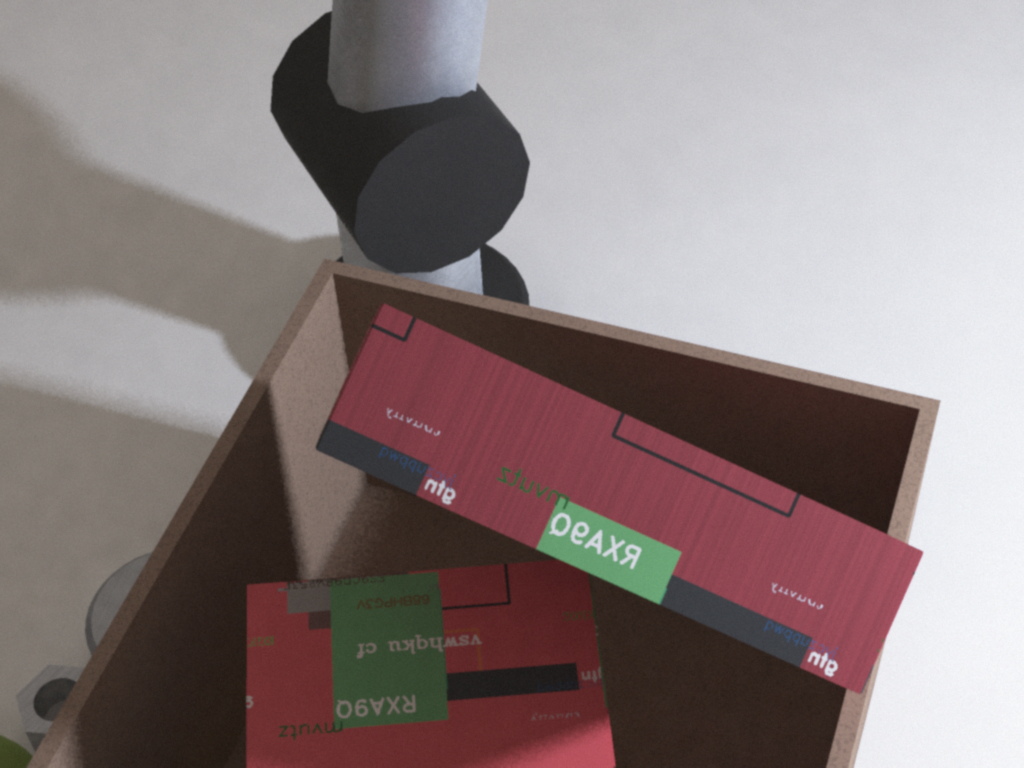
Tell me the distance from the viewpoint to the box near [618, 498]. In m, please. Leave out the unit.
0.608
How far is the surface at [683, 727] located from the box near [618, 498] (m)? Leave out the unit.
0.294
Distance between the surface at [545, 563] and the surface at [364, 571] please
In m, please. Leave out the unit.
0.219
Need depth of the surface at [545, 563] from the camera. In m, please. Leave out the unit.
0.739
